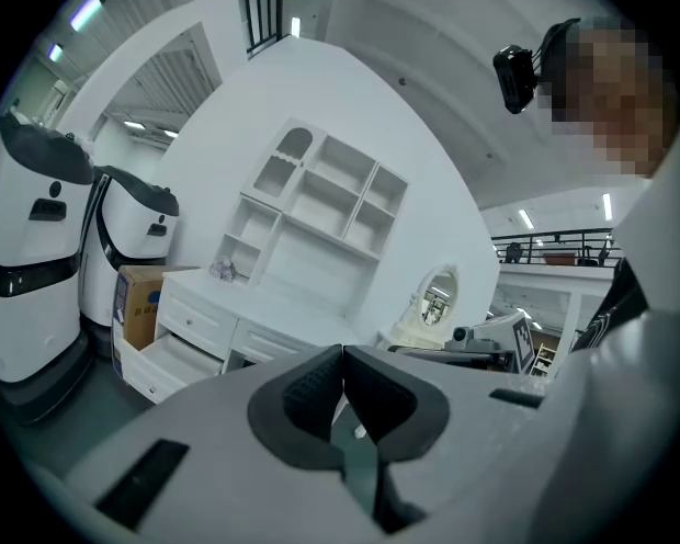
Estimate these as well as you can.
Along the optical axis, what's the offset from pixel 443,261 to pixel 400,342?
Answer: Depth difference is -0.7 ft.
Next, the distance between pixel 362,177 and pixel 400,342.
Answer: approx 4.6 ft
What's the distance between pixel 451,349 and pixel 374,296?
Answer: I'd say 3.8 ft.
